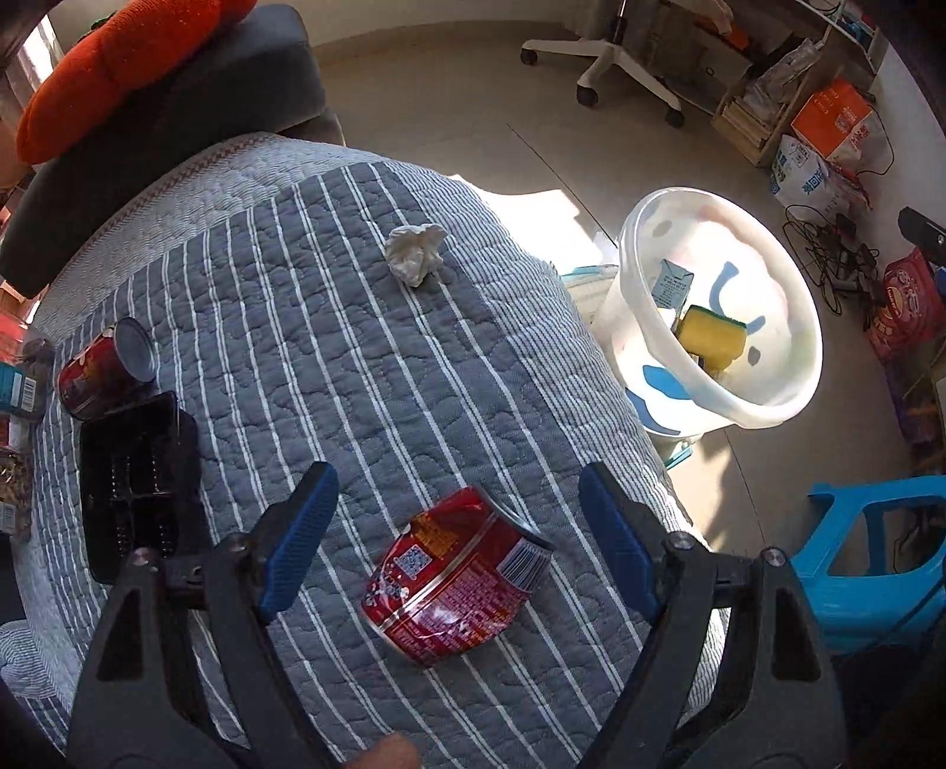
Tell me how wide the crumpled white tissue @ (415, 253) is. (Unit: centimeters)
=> 3.5 centimeters
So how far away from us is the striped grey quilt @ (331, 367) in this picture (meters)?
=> 0.202 meters
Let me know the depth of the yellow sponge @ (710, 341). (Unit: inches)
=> 10.0 inches
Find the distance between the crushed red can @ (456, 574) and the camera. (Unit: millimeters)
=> 122 millimeters
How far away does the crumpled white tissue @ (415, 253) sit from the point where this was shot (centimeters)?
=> 20.7 centimeters
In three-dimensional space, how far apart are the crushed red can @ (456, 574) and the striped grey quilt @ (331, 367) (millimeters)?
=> 133 millimeters
